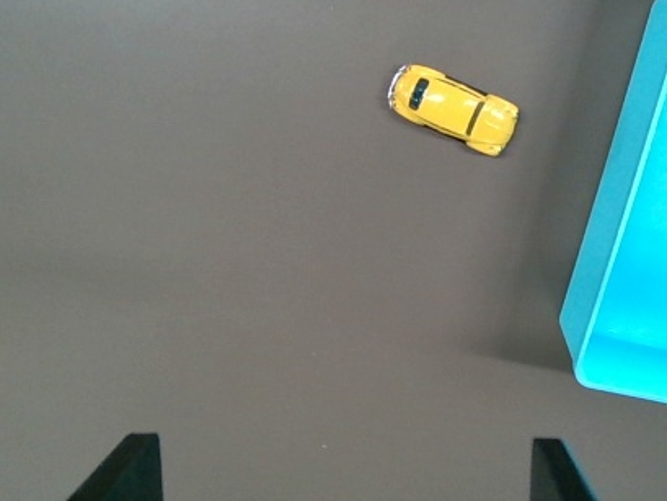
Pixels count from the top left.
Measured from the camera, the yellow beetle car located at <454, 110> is 504mm away.
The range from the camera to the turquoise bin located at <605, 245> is 422mm.
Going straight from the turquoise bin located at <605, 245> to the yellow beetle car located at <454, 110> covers 165mm.
